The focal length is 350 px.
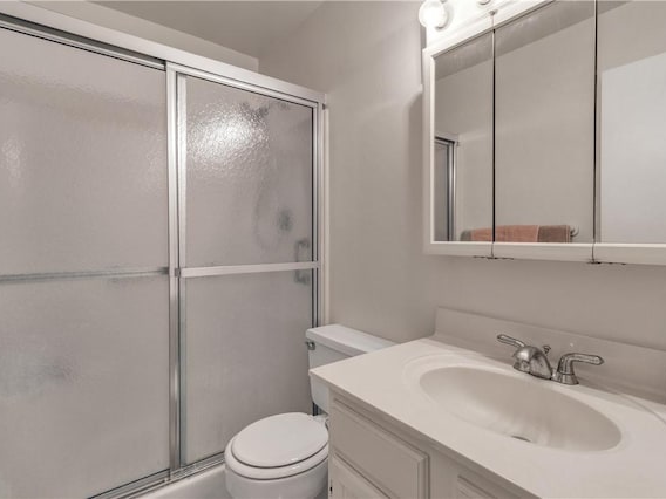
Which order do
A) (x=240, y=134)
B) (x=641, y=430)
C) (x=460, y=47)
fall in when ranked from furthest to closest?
(x=240, y=134), (x=460, y=47), (x=641, y=430)

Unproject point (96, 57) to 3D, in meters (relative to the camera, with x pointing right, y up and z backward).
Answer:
(-0.87, 0.70, -1.28)

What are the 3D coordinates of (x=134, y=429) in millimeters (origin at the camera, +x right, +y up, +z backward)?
(-801, -725, -1412)

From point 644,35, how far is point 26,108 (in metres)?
1.78

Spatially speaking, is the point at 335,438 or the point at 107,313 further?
the point at 107,313

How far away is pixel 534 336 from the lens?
1071 mm

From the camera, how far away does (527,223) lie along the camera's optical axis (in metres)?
1.04

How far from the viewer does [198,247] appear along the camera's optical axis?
152 centimetres

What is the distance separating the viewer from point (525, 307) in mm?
1104

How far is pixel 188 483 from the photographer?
1.50 metres

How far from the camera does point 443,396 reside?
103cm

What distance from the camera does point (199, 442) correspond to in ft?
5.13

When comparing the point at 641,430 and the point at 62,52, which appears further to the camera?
the point at 62,52

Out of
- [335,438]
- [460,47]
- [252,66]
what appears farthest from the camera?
[252,66]

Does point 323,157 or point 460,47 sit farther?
point 323,157

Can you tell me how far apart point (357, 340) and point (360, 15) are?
1485 millimetres

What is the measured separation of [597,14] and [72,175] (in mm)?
1664

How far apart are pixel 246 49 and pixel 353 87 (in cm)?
109

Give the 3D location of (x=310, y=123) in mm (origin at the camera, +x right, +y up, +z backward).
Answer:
(-121, 661, -1859)

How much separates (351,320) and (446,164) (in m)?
0.88

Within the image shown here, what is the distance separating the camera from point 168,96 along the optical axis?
143 cm

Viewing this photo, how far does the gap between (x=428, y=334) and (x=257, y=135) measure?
1178mm

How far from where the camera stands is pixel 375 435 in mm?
839
